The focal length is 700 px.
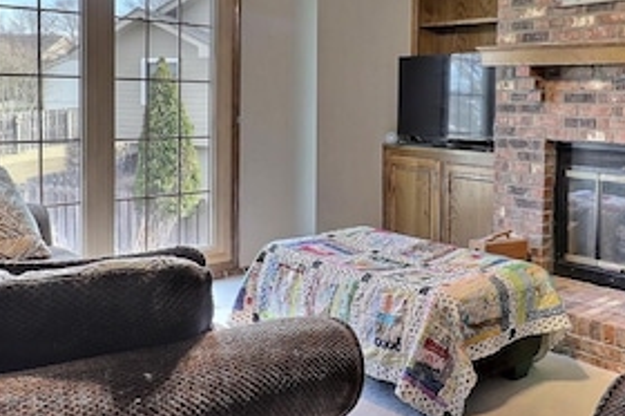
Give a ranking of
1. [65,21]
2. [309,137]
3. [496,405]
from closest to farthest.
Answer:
[496,405], [65,21], [309,137]

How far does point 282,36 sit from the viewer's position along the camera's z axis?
4.88 m

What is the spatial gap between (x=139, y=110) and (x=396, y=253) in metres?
2.10

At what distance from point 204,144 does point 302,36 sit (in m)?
0.98

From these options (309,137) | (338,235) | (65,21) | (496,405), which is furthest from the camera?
(309,137)

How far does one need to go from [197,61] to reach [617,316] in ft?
9.77

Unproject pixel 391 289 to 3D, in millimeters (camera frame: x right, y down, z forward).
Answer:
(301, 297, 2616)

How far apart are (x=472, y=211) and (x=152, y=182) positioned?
200 centimetres

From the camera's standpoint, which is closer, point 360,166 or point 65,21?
point 65,21

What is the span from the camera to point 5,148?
4.05m

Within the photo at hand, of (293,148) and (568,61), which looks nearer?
(568,61)

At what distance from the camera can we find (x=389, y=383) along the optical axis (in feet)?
9.40

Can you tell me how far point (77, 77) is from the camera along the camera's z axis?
4198 millimetres

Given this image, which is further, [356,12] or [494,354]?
[356,12]

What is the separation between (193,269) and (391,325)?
1.31m

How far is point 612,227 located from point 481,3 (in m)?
2.13

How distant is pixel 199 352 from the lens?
1379 millimetres

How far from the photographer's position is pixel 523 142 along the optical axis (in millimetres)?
3960

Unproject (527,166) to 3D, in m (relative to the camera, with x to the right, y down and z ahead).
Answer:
(1.26, -0.24, 3.95)

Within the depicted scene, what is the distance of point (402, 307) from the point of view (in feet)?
8.37

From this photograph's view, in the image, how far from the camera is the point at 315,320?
1.55 meters

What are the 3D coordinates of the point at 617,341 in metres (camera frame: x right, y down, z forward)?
(1.34, 0.60, 2.96)

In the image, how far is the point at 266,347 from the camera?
1.42 metres
